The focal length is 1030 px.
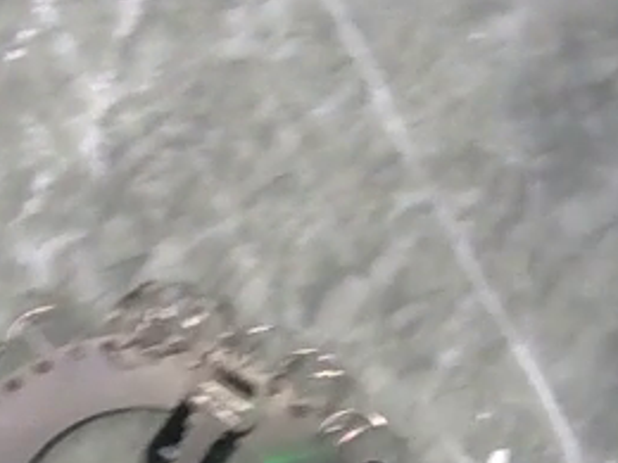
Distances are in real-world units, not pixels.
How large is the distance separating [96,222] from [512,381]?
15.3 centimetres

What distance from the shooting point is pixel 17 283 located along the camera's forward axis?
0.34 metres

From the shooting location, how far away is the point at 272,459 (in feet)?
1.06

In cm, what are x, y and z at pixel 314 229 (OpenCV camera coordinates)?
(0.1, 0.0, 37.1)

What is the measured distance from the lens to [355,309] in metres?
0.36

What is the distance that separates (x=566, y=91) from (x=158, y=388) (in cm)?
20.0

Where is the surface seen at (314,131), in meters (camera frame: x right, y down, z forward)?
(0.001, -0.036, 0.390)

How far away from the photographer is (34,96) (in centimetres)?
37.7

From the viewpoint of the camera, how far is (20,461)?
30.7cm

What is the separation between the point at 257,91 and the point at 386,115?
4.9cm

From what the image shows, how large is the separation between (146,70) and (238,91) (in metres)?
0.04

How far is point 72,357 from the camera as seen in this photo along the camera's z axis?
32.9cm

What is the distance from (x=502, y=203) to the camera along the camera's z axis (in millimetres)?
389

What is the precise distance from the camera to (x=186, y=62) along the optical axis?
396mm

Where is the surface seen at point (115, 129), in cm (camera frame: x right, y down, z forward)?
(-7.2, -3.7, 37.7)

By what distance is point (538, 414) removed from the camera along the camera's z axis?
0.35m

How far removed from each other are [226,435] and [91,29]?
6.71 inches
